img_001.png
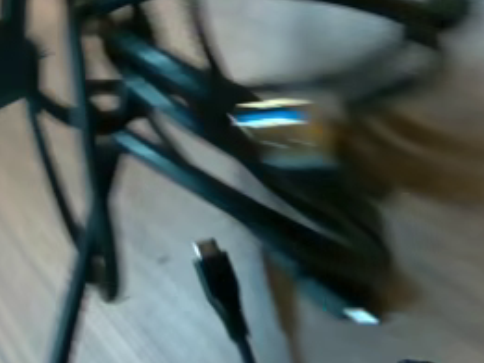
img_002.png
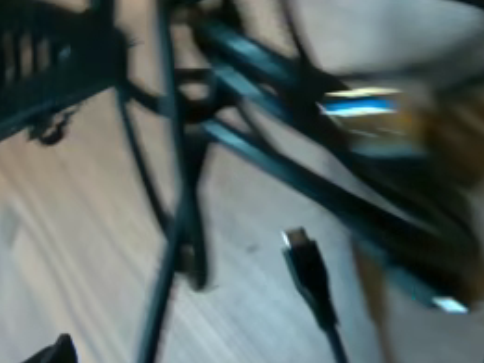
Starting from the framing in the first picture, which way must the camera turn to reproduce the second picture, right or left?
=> left
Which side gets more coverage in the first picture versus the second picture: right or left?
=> right
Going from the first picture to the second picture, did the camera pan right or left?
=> left
